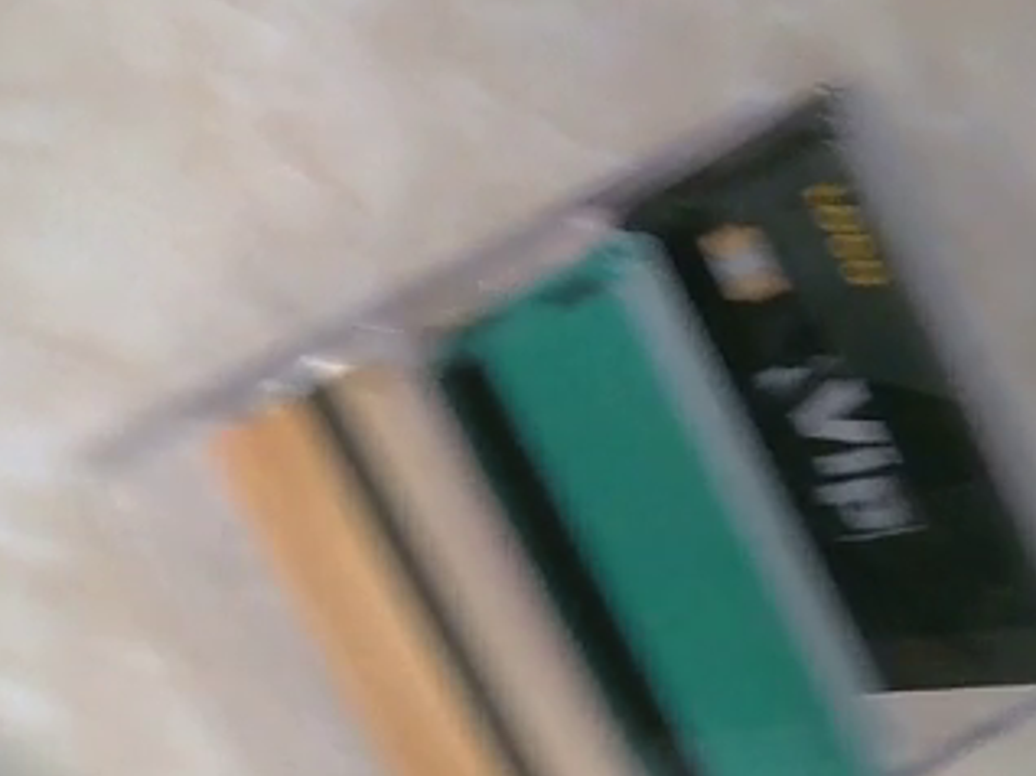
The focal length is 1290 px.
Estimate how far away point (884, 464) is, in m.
0.19
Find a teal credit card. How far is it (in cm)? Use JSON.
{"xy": [597, 366], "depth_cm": 18.3}
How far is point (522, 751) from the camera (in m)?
0.19
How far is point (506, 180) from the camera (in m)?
0.24
